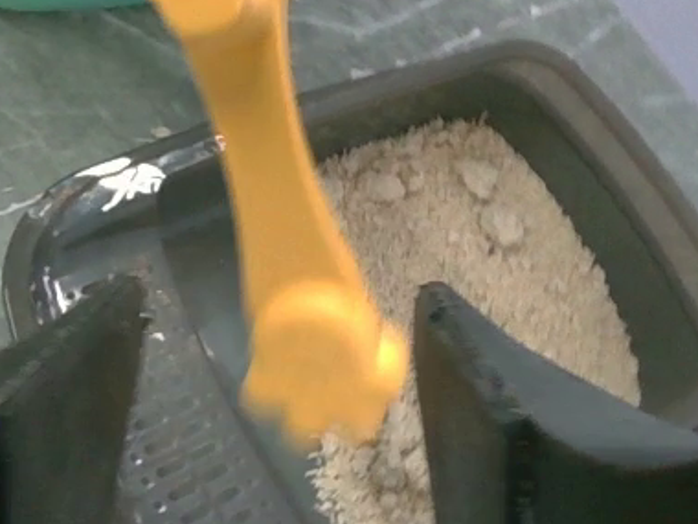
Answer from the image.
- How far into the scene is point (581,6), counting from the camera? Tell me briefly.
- 0.672 meters, roughly.
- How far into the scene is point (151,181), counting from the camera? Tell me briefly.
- 0.356 meters, roughly.
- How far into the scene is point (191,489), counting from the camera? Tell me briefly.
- 0.317 meters, roughly.
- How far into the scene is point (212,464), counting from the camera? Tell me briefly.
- 0.327 meters, roughly.
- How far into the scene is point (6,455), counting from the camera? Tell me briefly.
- 0.084 meters, roughly.
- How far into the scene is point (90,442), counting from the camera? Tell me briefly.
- 0.115 meters, roughly.
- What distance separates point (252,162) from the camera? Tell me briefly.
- Somewhere near 0.172 meters.
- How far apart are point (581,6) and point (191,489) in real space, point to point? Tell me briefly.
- About 0.536 meters, straight-line.
